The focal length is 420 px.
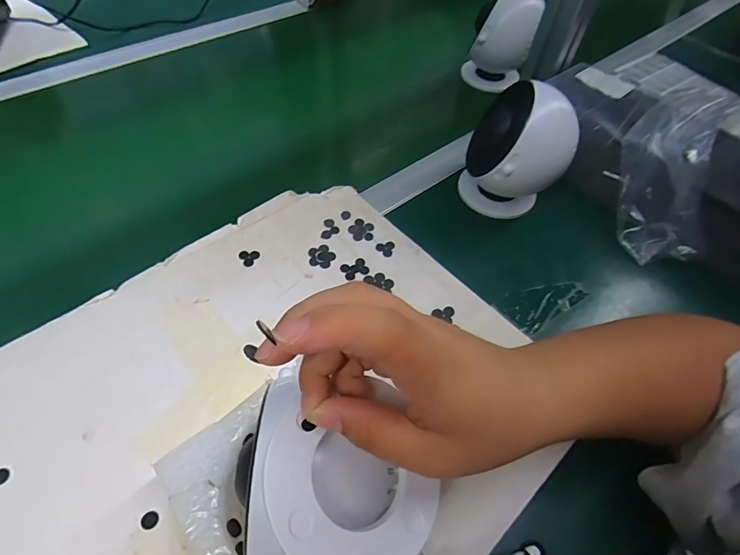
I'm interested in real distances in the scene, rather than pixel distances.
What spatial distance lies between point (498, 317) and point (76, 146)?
1.110 metres

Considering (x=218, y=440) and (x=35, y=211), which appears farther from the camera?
(x=35, y=211)

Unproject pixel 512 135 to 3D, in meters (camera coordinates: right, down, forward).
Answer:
(0.130, -0.129, 0.380)

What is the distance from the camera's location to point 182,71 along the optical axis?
1.082m

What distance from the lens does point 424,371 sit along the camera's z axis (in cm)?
14.4

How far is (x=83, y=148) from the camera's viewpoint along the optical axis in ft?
3.383

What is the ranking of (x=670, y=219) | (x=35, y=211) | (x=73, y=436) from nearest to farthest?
(x=73, y=436) → (x=670, y=219) → (x=35, y=211)

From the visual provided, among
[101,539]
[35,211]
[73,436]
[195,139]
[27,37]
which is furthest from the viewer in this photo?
[195,139]

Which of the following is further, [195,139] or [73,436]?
[195,139]

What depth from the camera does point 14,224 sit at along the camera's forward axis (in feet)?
3.273

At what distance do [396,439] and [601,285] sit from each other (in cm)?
32.6

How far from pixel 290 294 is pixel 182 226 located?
3.270 feet

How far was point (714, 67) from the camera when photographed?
732 mm

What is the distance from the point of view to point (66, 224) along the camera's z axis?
3.499 feet

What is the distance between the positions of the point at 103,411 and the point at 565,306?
0.392 meters

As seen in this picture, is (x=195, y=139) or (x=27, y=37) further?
(x=195, y=139)

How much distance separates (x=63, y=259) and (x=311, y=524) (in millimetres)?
1210

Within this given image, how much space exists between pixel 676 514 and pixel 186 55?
127.5cm

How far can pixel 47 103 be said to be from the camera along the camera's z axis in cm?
94.9

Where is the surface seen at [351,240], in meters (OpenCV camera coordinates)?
(-0.018, -0.037, 0.419)

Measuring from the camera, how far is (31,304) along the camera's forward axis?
111.6cm

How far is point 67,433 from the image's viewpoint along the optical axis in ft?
0.977

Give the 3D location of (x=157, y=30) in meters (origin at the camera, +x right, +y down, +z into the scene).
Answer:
(-0.343, -0.398, 0.671)
